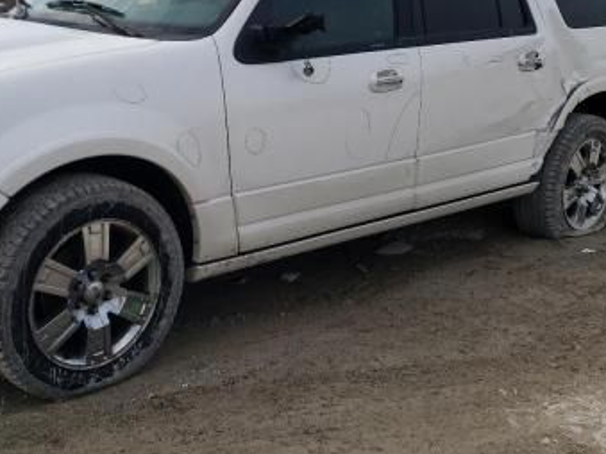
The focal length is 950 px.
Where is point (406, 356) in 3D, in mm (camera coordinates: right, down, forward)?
(439, 552, 4201)

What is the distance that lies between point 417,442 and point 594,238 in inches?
119

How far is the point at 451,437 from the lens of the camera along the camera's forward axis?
3545mm

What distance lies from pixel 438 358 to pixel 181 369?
1109 mm

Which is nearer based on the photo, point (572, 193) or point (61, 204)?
point (61, 204)

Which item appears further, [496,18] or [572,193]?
[572,193]

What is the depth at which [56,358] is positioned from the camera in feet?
11.5

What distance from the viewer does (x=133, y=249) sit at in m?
3.64

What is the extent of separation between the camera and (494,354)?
4267mm

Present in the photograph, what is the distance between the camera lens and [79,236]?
11.4ft

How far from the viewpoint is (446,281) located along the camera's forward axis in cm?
518

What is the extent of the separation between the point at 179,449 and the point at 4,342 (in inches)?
28.4

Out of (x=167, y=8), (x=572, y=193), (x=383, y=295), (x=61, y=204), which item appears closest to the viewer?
(x=61, y=204)

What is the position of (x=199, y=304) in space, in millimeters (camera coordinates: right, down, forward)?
(-510, 380, 4679)

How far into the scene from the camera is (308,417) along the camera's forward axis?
11.9 feet

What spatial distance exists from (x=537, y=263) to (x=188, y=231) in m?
2.39

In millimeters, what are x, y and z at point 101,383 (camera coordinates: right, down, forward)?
(-781, 603, 3674)

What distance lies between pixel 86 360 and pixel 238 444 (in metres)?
0.68

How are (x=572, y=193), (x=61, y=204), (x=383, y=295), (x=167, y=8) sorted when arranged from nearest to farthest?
(x=61, y=204), (x=167, y=8), (x=383, y=295), (x=572, y=193)

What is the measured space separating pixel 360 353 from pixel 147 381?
95 centimetres

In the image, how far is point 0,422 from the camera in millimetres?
3452

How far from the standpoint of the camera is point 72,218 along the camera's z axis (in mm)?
3406

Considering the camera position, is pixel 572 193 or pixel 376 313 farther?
pixel 572 193
